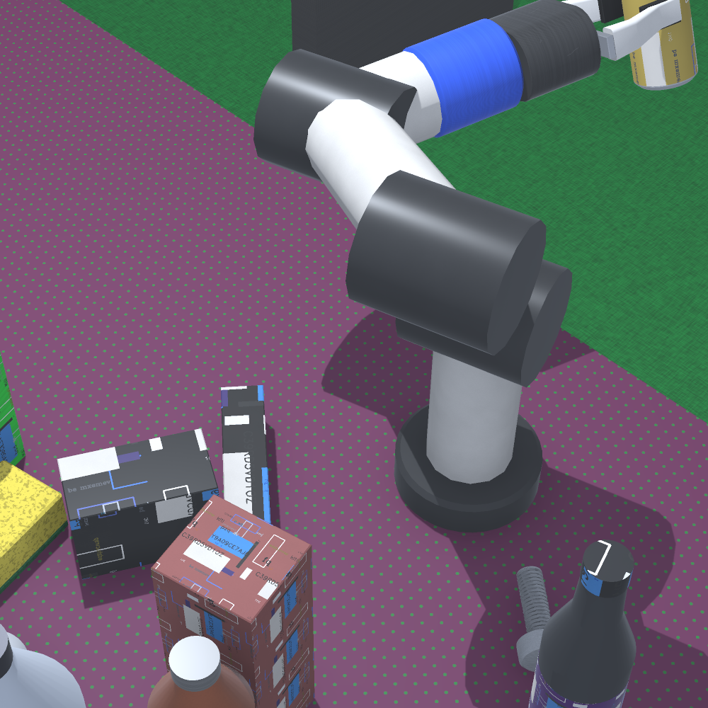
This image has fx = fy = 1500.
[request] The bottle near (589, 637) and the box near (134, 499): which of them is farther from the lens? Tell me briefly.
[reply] The box, I'd say.
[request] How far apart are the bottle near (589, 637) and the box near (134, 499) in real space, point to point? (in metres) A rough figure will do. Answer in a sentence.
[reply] I get 0.36m.
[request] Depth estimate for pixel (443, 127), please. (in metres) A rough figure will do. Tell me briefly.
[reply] Looks like 1.14m.
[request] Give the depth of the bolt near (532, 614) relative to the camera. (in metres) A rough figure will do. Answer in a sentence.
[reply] Its depth is about 1.10m.
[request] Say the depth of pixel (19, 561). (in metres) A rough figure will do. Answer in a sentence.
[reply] The camera is 1.14m from pixel (19, 561).
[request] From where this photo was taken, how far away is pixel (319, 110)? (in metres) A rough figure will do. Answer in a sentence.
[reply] It's roughly 1.09m from the lens.
